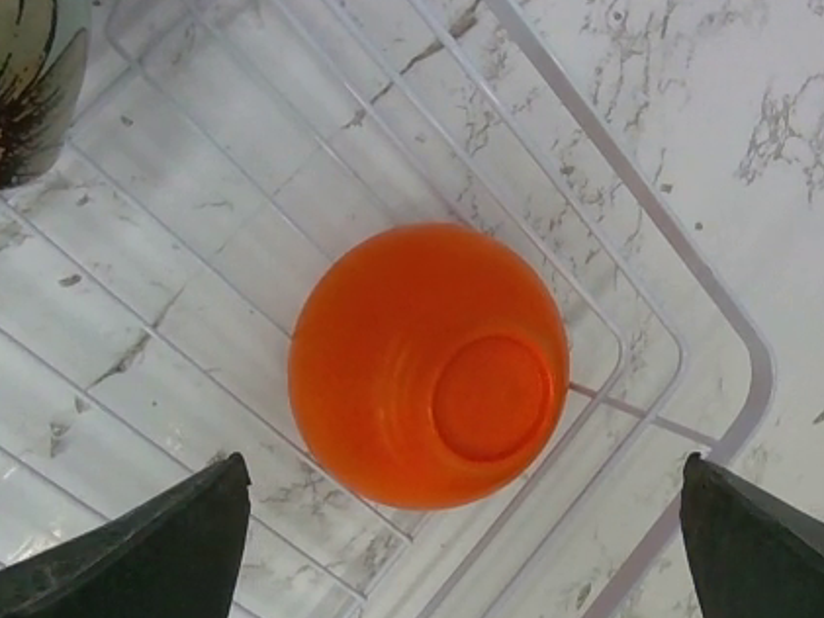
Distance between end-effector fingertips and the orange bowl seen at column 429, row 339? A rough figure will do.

Looks like 102 mm.

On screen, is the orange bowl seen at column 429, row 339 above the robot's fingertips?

Yes.

